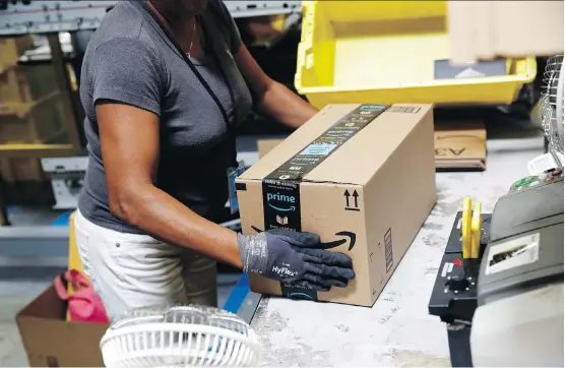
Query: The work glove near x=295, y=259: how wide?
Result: 0.11 metres
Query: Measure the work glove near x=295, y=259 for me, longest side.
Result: 0.25 metres
